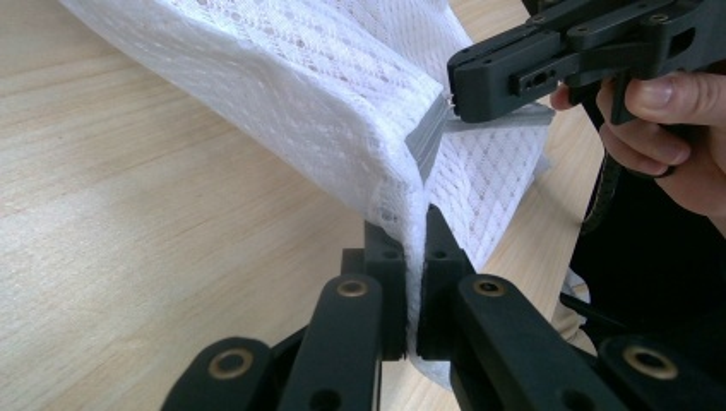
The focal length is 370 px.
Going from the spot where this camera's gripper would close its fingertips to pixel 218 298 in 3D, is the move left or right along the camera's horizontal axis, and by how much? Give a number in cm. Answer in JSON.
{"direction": "left", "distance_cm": 5.6}

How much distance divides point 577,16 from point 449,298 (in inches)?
5.41

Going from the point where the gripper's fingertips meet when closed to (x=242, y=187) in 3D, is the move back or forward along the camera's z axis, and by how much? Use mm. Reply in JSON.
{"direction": "forward", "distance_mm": 23}

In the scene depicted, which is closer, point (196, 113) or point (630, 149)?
point (196, 113)

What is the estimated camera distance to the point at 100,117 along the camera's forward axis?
11.3 centimetres

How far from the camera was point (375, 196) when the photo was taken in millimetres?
94

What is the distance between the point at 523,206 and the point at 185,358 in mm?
245

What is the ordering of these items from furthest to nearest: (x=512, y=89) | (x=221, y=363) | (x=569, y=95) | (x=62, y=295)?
1. (x=569, y=95)
2. (x=512, y=89)
3. (x=62, y=295)
4. (x=221, y=363)

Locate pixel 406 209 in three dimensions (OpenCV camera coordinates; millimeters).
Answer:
(10, 1, 89)

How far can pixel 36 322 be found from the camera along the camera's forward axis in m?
0.090

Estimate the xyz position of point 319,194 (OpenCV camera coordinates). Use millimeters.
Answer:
(-19, -5, 158)

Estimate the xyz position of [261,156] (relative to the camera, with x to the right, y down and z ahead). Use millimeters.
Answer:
(-40, -19, 145)

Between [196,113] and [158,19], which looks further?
[196,113]

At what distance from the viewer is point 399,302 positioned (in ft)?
0.261

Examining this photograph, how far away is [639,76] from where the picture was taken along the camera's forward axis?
0.135 m

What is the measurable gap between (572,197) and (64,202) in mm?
379

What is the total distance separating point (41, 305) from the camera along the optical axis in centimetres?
9.1

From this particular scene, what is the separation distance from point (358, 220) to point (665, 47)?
0.127 meters

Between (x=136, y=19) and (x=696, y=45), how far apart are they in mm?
184

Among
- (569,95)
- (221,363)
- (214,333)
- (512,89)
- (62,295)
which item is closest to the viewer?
(221,363)

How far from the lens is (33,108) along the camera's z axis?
10.3cm

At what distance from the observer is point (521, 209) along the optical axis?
10.81 inches

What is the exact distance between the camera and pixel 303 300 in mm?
138

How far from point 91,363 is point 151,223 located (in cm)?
4.0

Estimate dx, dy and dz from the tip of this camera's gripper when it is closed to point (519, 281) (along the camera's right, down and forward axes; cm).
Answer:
(9.2, 4.2, 12.8)

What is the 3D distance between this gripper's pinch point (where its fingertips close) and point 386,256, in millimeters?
32

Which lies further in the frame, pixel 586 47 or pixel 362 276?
pixel 586 47
